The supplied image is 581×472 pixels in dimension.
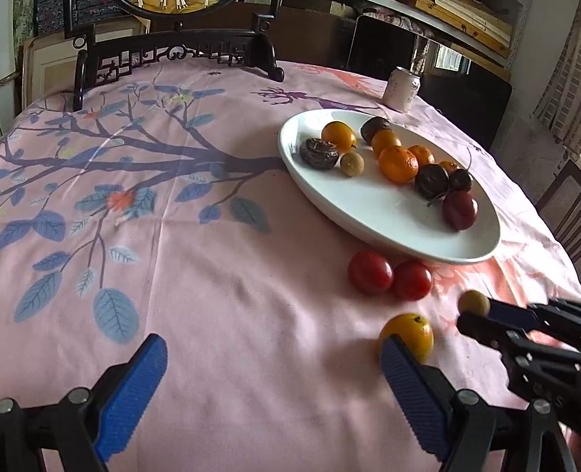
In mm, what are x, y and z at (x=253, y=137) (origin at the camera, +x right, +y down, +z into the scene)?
(-40, -111, 317)

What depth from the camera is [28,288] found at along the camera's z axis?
0.460 ft

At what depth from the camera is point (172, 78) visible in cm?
43.8

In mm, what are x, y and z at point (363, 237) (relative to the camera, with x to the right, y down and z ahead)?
(53, 0, 210)

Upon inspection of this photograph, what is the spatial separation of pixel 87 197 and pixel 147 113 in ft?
0.59

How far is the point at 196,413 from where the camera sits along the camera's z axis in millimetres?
123

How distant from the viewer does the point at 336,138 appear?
303 millimetres

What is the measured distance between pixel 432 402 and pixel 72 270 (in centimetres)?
21.4

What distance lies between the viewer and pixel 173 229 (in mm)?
205

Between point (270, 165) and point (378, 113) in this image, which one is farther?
point (378, 113)

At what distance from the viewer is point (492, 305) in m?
0.17

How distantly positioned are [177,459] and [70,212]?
206 millimetres

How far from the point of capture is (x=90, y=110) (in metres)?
0.34

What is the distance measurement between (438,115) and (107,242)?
702mm

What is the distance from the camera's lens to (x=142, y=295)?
16.3 centimetres

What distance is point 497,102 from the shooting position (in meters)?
1.18

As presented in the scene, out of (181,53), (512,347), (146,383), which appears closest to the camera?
(146,383)

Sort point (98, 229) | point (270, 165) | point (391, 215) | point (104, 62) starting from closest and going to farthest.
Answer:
point (98, 229) < point (391, 215) < point (270, 165) < point (104, 62)

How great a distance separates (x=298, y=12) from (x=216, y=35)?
755 mm

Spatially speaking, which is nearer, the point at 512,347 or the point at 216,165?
the point at 512,347

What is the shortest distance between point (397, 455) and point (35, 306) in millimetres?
242

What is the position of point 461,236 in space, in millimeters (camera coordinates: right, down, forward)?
(179, -2, 269)

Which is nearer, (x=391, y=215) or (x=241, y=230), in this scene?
(x=241, y=230)
